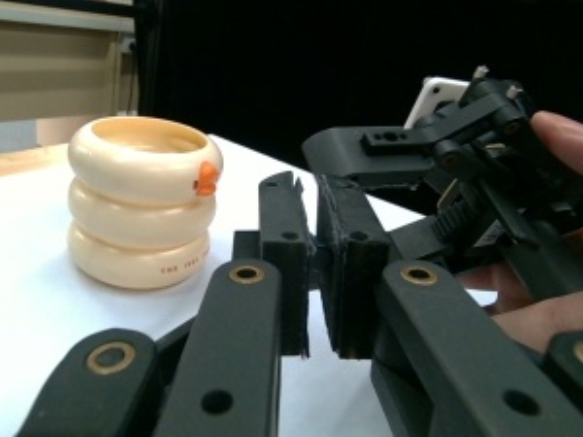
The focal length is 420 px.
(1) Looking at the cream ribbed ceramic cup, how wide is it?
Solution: 3.7 inches wide.
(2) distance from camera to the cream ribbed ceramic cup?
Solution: Roughly 9.9 inches from the viewpoint.
